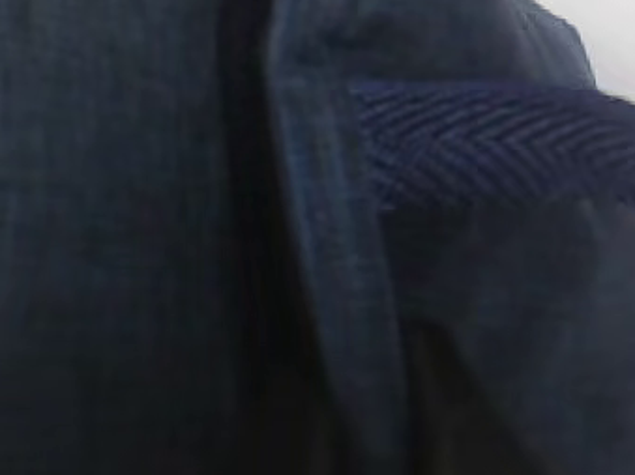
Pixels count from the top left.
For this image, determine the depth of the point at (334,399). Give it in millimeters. 96
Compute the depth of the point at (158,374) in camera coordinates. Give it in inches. 3.9
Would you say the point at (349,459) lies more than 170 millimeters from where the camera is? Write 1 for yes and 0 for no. 0
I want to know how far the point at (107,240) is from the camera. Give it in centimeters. 10.2
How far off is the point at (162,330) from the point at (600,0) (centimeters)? 14.8
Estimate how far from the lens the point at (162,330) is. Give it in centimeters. 10.1
